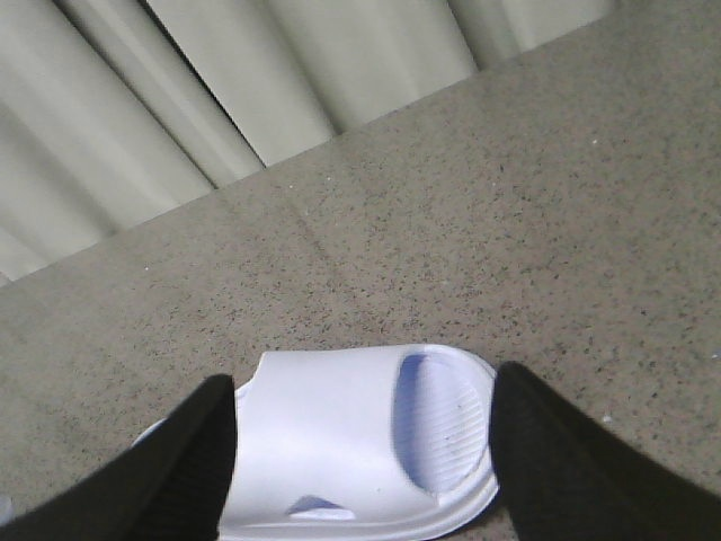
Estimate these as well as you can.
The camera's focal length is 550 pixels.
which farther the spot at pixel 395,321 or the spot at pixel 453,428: The spot at pixel 395,321
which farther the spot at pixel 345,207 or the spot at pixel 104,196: The spot at pixel 104,196
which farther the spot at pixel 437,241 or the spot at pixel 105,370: The spot at pixel 105,370
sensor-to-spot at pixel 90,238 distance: 743 mm
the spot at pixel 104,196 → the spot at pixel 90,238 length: 67 mm
